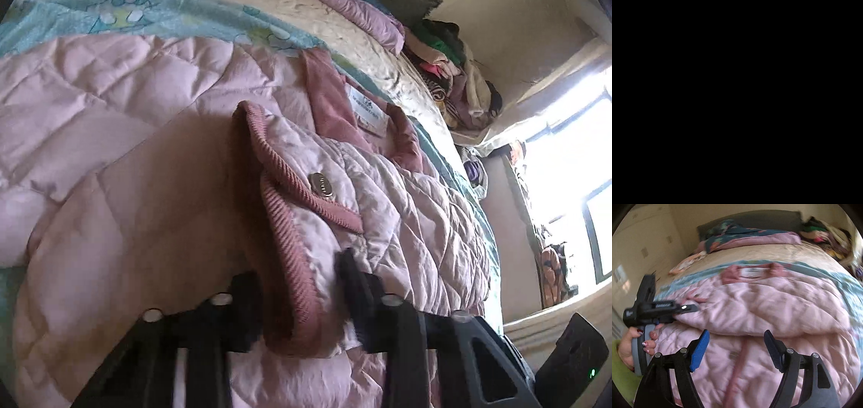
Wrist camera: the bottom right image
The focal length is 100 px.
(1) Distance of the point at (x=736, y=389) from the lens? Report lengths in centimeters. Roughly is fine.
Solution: It's about 10 centimeters away.
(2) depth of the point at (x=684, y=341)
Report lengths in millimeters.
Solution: It's about 182 millimeters away.
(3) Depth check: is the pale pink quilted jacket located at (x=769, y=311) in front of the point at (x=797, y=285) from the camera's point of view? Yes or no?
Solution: Yes
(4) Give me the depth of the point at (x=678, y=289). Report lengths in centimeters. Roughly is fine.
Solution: It's about 38 centimeters away.
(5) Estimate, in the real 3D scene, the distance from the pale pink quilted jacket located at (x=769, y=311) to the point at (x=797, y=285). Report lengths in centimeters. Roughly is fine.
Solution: 10 centimeters
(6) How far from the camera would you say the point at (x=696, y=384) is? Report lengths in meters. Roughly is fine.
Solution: Maybe 0.11 meters.
